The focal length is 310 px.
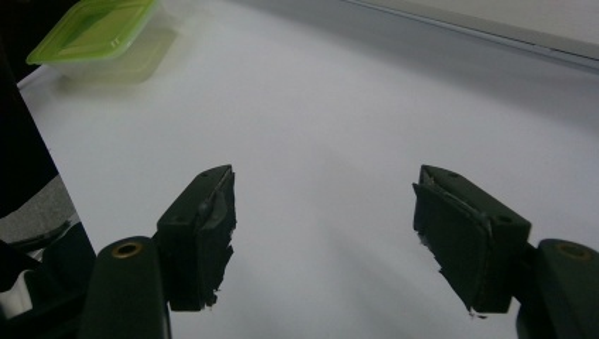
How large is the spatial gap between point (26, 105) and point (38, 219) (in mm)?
1120

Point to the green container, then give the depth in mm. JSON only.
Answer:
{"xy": [92, 27], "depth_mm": 362}

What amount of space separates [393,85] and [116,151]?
0.838ft

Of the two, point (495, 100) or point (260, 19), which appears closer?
point (495, 100)

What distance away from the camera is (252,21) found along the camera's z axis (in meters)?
0.324

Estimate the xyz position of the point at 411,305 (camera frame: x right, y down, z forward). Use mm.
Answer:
(57, 69, 154)

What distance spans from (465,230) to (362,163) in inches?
5.08

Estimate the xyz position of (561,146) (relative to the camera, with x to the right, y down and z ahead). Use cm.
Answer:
(14.4, -1.3, 16.7)

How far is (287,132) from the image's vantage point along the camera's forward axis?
0.235 meters

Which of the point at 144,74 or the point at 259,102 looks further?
the point at 144,74

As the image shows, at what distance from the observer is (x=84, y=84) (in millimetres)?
373

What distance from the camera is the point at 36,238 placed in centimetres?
118.0

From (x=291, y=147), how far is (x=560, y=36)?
0.586 feet

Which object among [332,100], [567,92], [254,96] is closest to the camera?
[567,92]

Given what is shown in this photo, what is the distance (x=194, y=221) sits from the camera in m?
0.071

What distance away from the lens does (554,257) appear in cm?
6.2

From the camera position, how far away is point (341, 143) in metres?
0.214

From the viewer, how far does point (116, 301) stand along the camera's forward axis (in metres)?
0.054
